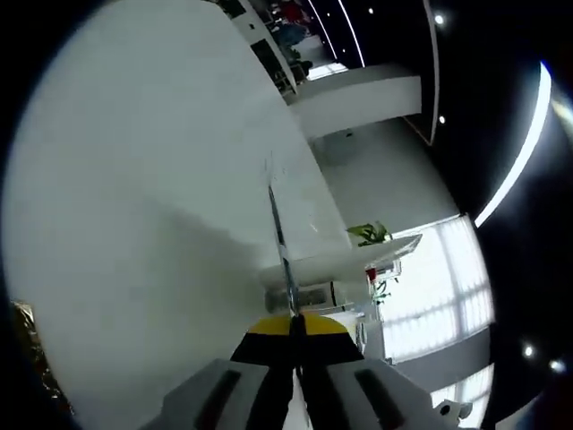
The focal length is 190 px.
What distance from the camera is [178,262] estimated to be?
0.12m

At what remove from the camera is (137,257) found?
0.09 metres

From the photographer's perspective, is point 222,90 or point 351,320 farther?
point 351,320

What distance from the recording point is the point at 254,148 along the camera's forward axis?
31.3 cm

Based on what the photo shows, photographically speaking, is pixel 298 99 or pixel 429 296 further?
pixel 298 99

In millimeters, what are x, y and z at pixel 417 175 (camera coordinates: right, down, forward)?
(1920, -809, 2432)

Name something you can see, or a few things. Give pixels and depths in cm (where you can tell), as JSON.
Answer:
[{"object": "white bottles", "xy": [333, 293], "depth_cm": 17.9}, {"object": "shiny gold foil packet", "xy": [25, 351]}]

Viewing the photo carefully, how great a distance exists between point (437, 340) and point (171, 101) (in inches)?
113.09

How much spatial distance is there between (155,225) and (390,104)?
2.99 meters

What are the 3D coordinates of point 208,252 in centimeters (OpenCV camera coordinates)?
(-7.8, 2.3, 15.6)

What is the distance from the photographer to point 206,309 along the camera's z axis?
0.13 m

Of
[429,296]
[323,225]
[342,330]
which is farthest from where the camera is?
[429,296]

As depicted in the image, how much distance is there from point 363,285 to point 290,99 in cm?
265.8

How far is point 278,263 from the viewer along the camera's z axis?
0.923 ft

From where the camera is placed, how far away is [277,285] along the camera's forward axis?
21.4 centimetres

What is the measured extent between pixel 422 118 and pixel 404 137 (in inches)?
21.53

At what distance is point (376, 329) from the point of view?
1921 mm

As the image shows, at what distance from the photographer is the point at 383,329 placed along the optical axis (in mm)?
1929
